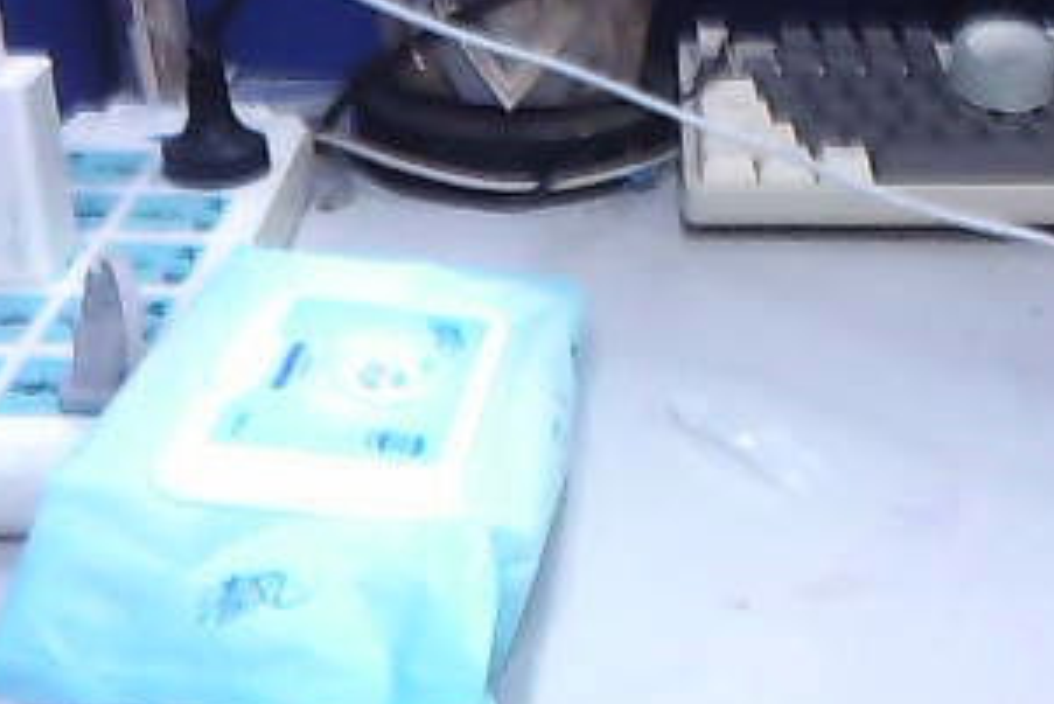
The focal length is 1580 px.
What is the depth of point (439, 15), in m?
0.677
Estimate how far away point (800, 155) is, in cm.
65.3
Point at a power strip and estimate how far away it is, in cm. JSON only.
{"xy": [12, 320], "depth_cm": 50.0}
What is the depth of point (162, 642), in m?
0.355
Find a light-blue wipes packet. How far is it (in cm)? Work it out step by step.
Position in the image: (292, 478)
Endpoints: (59, 469), (554, 519)
Size in the image = sqrt((554 - 59)^2 + (519 - 469)^2) = 498 px
True size ≈ 11.9 cm
Depth = focal length * true size / size in the image = 1580 * 11.9 / 498 = 37.8 cm
